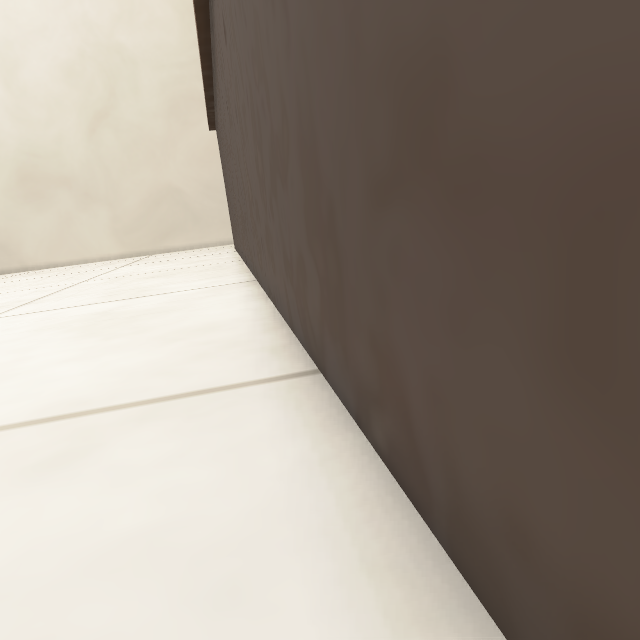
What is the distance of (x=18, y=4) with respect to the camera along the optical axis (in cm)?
251.8

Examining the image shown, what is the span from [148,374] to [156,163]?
269.0cm

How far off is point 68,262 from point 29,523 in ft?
9.602

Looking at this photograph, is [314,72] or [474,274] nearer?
[474,274]

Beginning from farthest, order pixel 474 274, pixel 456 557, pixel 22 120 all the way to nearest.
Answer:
1. pixel 22 120
2. pixel 456 557
3. pixel 474 274

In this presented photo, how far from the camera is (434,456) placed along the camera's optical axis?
142 mm

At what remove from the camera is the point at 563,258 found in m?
0.074

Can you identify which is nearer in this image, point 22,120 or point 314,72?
point 314,72

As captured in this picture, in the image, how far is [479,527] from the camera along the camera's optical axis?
0.392 feet

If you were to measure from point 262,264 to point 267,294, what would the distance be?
4.3 centimetres

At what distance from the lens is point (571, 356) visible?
0.076 metres

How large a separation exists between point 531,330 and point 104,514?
174mm

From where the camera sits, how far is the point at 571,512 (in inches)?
3.25

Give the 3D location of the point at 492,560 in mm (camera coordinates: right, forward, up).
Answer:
(40, 115, -56)

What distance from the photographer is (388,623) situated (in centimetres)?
12.3

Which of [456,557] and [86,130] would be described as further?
[86,130]

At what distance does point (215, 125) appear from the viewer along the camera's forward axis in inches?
86.16

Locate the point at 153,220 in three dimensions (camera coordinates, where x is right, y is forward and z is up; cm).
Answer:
(-95.1, 282.7, 56.9)

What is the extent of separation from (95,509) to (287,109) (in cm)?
23.2

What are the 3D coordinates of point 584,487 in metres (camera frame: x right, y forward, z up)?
(0.042, 0.078, -0.026)

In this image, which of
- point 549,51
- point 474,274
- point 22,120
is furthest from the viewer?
point 22,120

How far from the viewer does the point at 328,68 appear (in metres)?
0.188

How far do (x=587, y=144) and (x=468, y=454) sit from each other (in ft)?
0.252
